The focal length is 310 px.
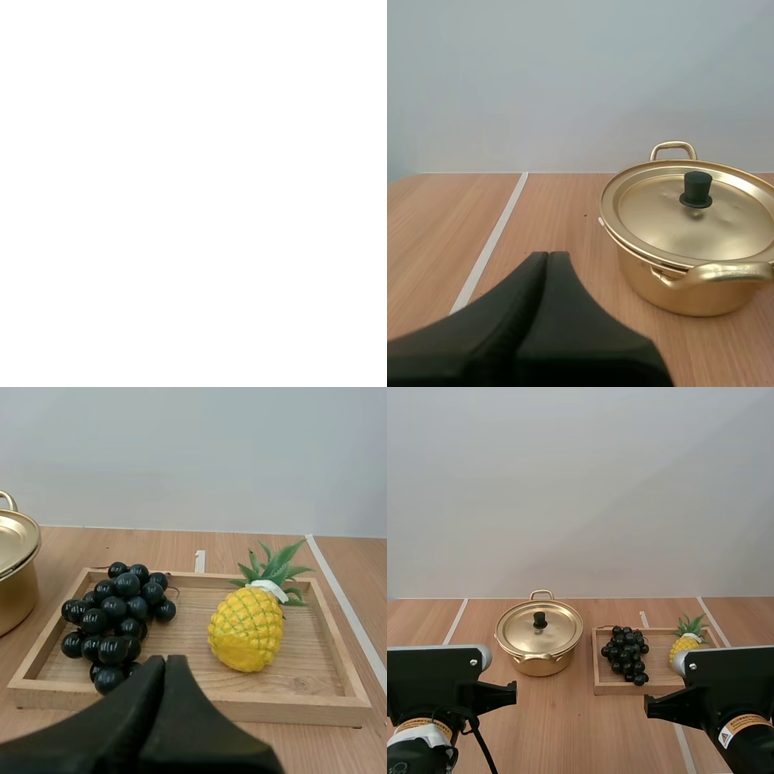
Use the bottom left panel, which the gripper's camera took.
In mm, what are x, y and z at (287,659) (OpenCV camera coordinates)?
(81, 68, 267)

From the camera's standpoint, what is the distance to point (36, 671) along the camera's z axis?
25.0cm

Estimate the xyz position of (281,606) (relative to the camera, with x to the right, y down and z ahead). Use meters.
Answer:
(0.093, 0.028, 0.325)

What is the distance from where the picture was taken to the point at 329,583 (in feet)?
1.22

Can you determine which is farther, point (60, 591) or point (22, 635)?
point (60, 591)

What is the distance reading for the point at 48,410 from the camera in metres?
0.40

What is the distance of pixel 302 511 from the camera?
45.4 cm

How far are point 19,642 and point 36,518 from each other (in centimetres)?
26.1

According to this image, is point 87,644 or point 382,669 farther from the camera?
point 382,669

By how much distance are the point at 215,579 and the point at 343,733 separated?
0.19 meters

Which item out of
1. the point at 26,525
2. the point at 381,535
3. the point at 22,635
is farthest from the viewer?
the point at 381,535

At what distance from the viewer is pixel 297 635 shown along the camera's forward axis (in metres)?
0.29

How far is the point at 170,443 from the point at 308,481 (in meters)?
0.20

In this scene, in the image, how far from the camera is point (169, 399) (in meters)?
0.39

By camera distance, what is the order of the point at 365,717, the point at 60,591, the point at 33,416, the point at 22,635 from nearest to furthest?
the point at 365,717, the point at 22,635, the point at 60,591, the point at 33,416

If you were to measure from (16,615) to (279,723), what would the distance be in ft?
0.84

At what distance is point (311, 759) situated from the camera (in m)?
0.20

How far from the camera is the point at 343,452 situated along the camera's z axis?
40.6 centimetres

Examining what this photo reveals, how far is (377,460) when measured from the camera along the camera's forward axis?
1.340ft

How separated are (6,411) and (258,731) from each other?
46.9 cm

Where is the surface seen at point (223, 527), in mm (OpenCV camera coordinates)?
(45, -81, 478)

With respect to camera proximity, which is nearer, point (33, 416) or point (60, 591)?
point (60, 591)

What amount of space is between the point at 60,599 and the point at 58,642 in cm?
7.8
